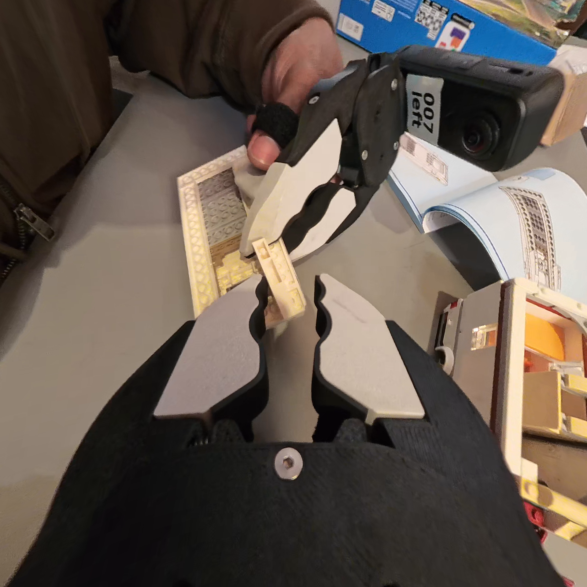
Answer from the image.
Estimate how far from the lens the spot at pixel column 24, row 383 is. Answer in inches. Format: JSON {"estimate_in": 6.3}
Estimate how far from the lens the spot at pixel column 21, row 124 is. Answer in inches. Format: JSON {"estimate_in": 6.4}
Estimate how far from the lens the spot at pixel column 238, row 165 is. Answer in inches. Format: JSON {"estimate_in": 7.4}
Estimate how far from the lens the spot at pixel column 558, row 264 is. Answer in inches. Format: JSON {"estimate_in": 8.5}
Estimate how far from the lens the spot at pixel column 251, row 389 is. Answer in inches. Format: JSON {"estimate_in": 2.7}
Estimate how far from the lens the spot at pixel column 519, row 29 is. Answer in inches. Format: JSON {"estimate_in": 10.4}
